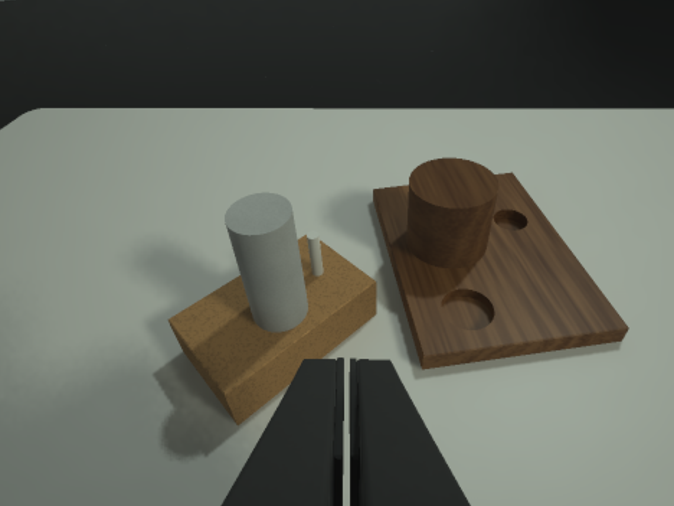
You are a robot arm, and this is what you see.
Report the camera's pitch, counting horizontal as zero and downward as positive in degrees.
44 deg

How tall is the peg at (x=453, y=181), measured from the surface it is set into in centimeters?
4 centimeters

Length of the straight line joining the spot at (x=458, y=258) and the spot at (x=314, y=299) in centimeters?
7 centimeters

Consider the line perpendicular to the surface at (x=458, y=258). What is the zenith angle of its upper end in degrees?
90 deg

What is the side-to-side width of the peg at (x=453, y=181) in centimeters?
4 centimeters

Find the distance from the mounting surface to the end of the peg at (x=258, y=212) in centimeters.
5 centimeters

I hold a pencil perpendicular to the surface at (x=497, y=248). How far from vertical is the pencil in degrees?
0 deg

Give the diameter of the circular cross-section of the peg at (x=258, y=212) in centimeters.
2 centimeters

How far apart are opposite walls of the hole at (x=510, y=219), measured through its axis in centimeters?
2 centimeters

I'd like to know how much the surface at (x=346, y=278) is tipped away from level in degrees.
0 deg

